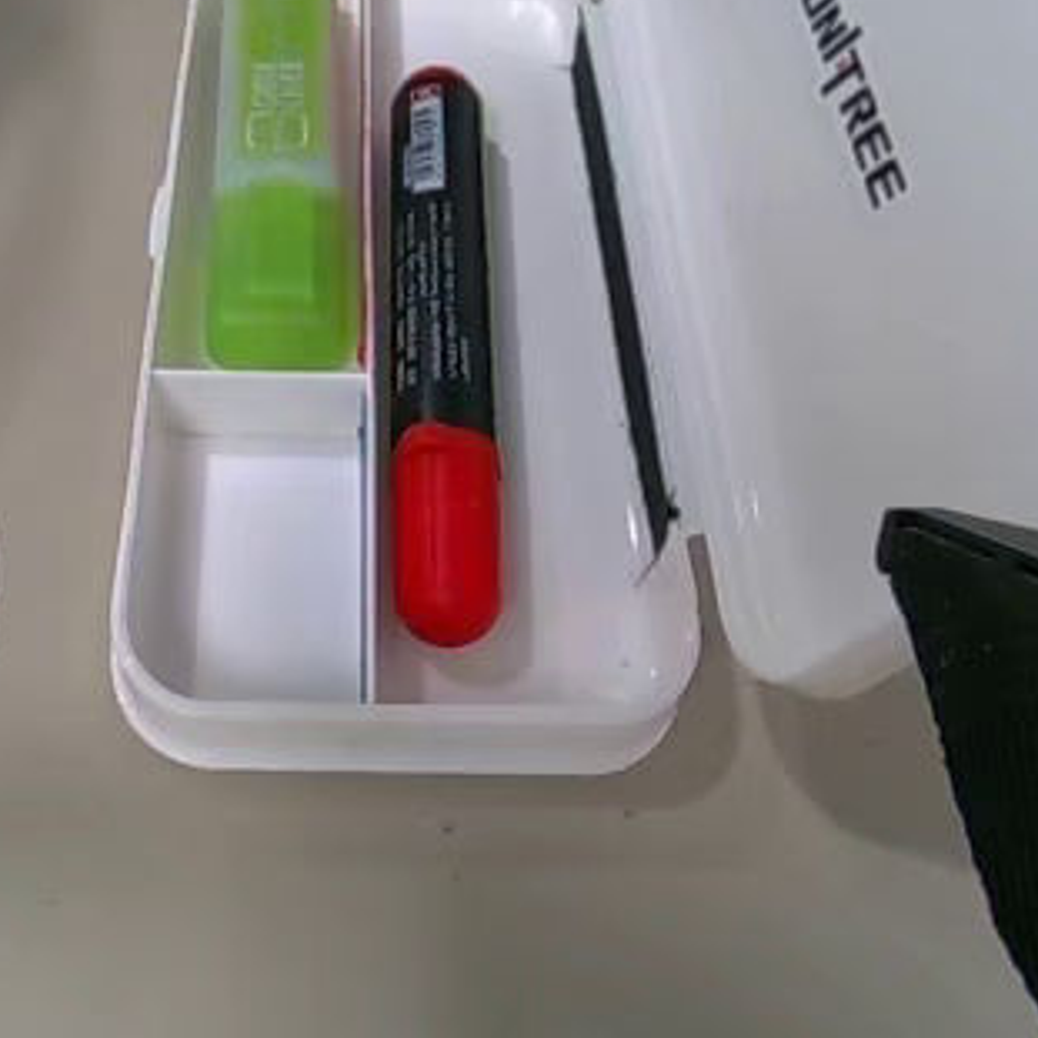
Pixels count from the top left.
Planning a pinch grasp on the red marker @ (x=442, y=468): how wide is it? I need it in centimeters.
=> ~1.6 cm
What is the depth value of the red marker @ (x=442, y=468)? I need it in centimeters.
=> ~21.0 cm
